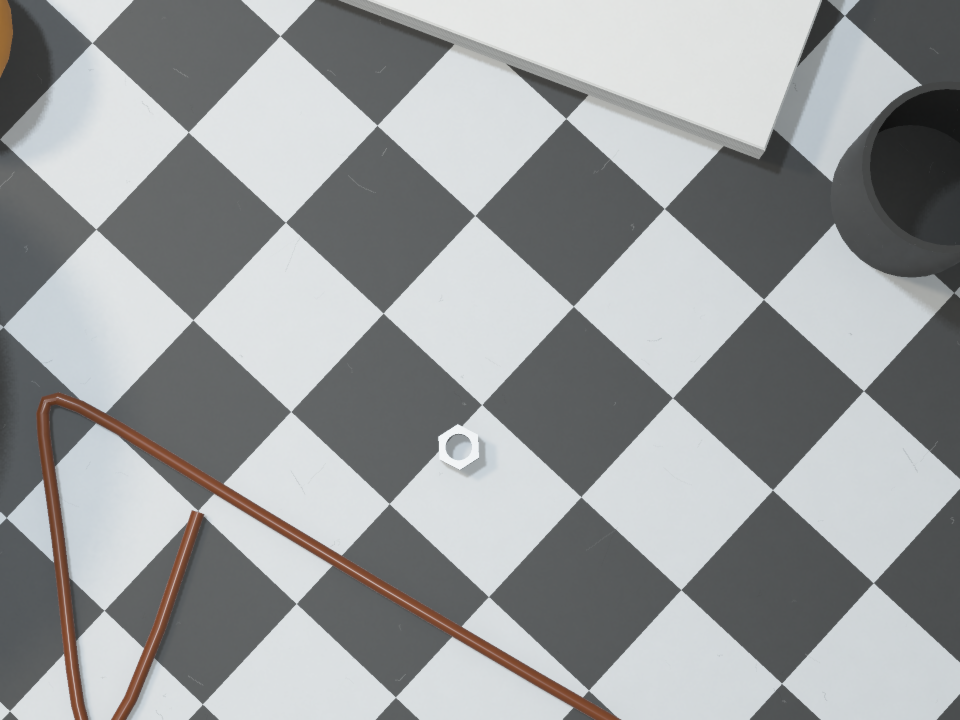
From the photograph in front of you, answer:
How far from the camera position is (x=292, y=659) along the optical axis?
86.9 cm

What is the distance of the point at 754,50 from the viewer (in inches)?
34.14

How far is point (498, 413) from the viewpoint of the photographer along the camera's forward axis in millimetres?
877

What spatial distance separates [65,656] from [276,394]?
13.6cm

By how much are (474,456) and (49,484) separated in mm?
174

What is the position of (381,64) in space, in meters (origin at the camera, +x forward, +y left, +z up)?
(0.889, 0.041, 0.123)

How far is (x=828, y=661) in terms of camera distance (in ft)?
2.848

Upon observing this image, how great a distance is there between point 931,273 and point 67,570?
0.373m

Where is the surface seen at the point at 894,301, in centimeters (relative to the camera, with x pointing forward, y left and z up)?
(88.0, -17.1, 2.4)

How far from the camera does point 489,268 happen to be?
882 millimetres

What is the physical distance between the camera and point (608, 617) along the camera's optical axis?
34.25 inches

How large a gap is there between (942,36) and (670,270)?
0.494 feet

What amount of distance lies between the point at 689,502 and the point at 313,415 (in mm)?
158

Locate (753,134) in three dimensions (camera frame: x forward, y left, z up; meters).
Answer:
(0.864, -0.111, 0.091)

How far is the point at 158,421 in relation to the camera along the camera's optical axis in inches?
34.54

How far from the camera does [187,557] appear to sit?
0.868 metres

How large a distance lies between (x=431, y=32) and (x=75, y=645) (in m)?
0.290

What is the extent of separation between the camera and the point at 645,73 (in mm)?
867
